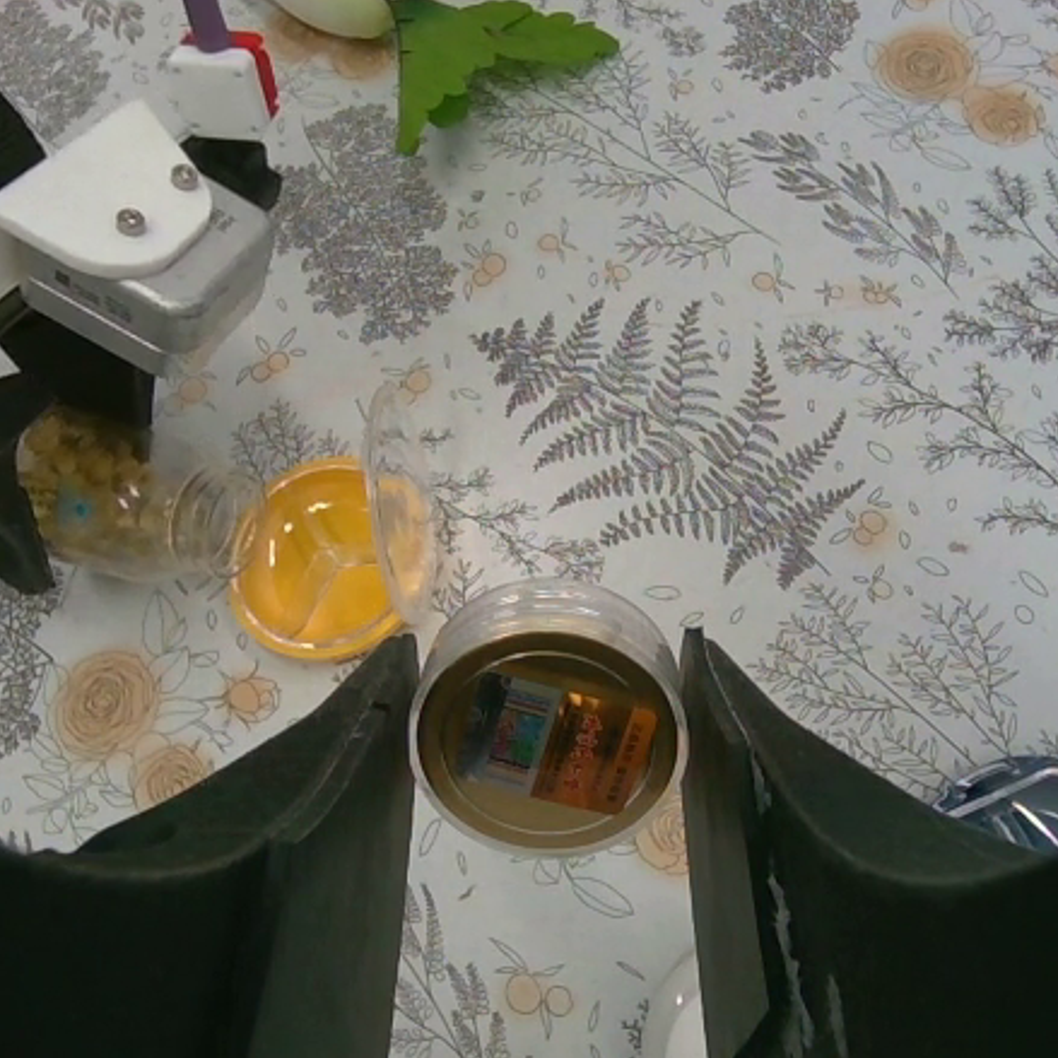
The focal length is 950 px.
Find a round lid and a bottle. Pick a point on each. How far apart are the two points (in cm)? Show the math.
Round lid: pixel (401, 497), depth ≈ 33.9 cm
Bottle: pixel (133, 504), depth ≈ 30.7 cm
Difference in the image plane ≈ 8.2 cm
Depth difference = 33.9 − 30.7 = 3.2 cm
Straight-line distance = √(difference in the image plane² + depth difference²) = √(8.2² + 3.2²) = 8.8 cm
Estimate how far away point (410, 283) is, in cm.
38.7
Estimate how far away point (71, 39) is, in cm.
47.2
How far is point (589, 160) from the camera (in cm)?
39.9
